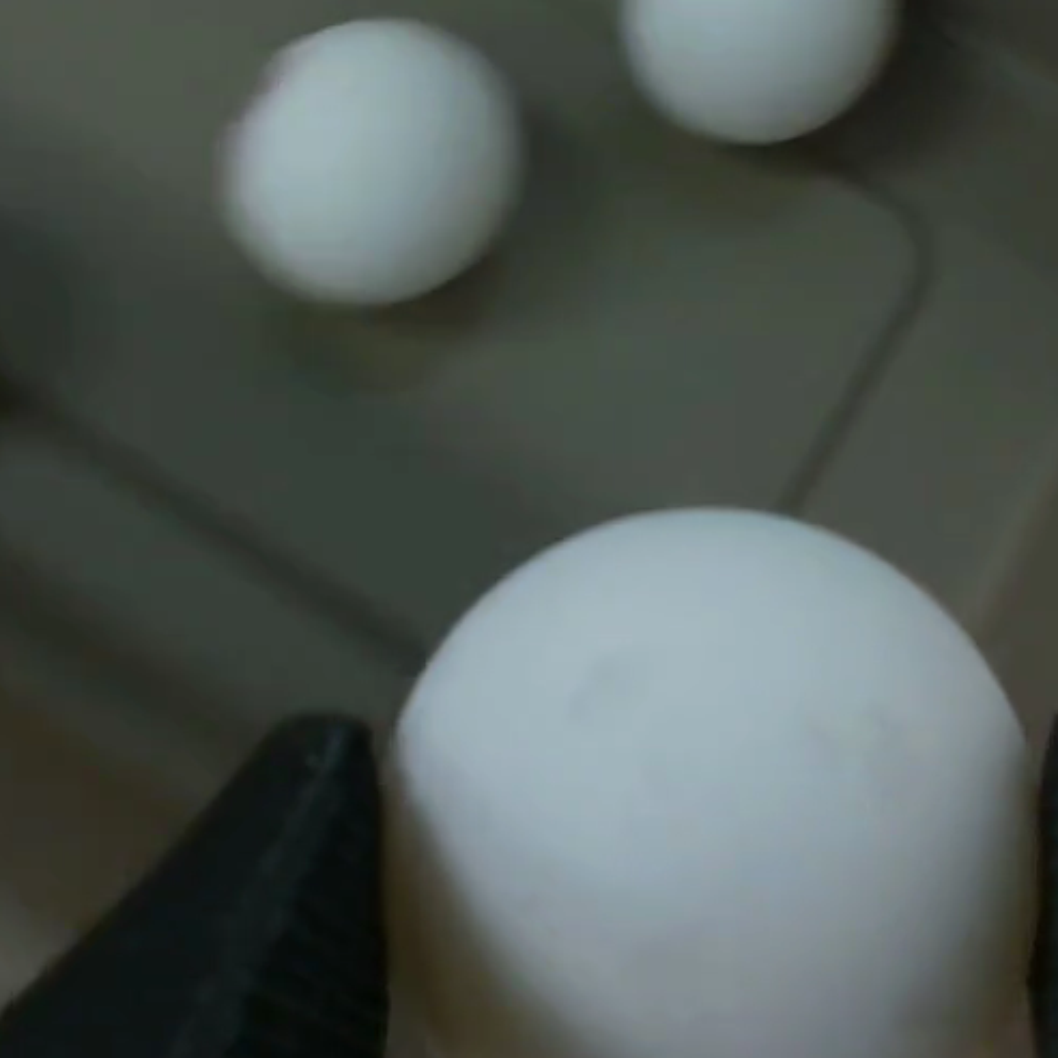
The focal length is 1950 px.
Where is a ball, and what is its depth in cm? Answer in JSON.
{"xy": [708, 755], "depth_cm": 10.5}
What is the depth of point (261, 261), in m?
0.293
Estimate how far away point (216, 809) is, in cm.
10.3
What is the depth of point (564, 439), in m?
0.289
